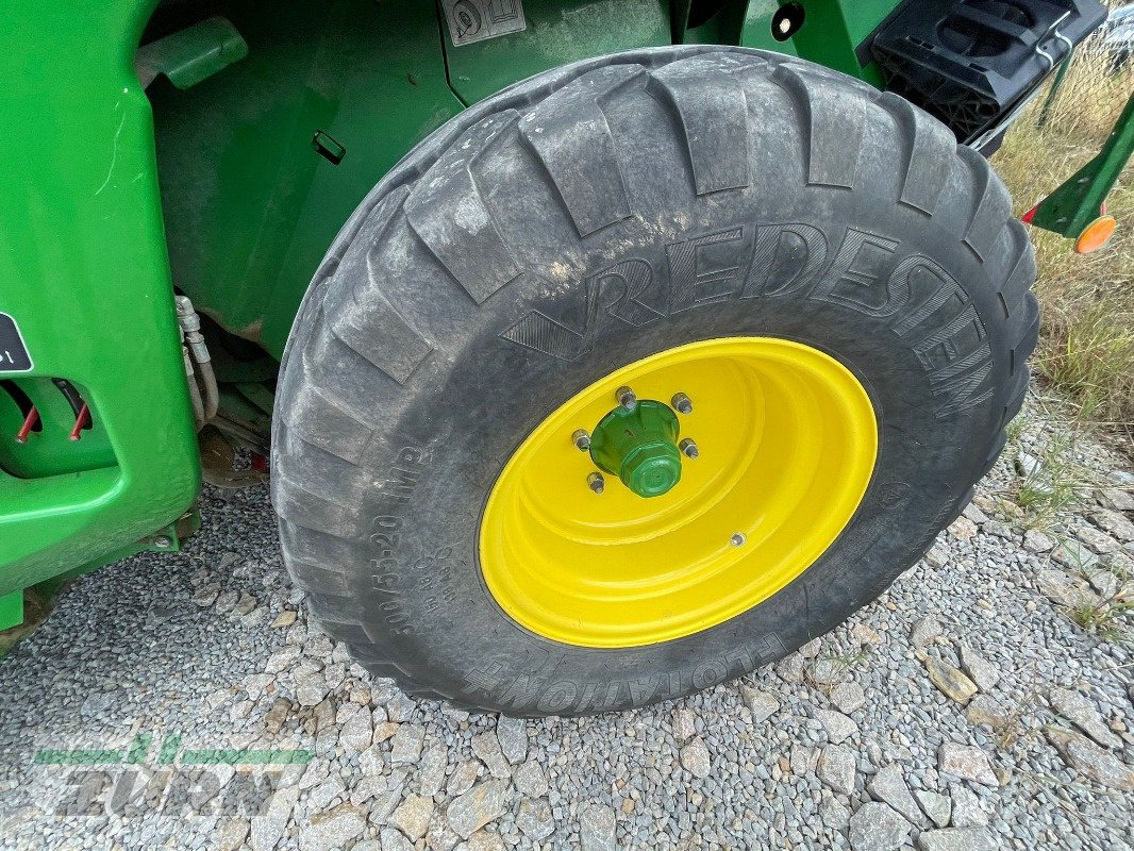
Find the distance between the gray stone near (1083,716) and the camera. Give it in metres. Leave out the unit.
1.239
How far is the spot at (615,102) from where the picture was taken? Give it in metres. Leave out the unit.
0.817
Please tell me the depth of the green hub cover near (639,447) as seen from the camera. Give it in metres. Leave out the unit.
1.078
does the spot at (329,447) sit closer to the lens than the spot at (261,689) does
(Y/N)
Y.
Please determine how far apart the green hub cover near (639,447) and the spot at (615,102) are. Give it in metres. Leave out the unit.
0.412
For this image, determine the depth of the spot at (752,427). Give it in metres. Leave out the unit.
1.218
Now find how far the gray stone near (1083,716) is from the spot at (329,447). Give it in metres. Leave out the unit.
1.070
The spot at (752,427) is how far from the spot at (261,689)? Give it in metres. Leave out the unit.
0.769
